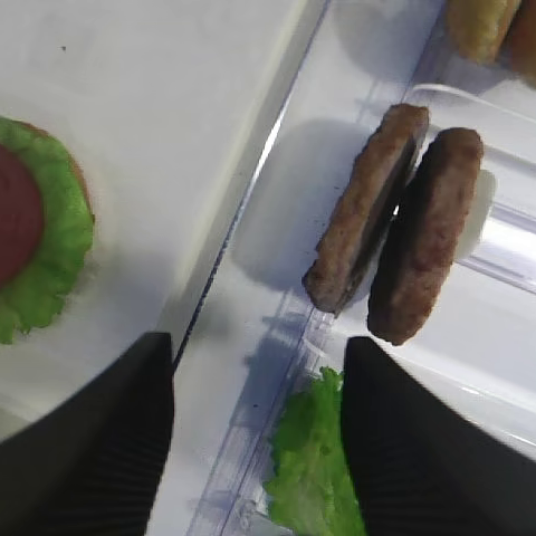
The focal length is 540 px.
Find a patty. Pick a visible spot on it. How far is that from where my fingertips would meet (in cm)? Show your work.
Where the fingertips would meet: at (263, 363), depth ≈ 12.2 cm
Patty: at (417, 254), depth ≈ 18.6 cm
Ahead = object depth − fingertip depth = 18.6 − 12.2 = 6.4 cm
Right of the fingertips ≈ 5.2 cm
Down from the fingertips ≈ -2.4 cm
Total distance = √(ahead² + right² + down²) = √(6.4² + 5.2² + (-2.4)²) = 8.6 cm
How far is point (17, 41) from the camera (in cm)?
29.7
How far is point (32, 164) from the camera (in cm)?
27.6
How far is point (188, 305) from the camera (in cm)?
29.2
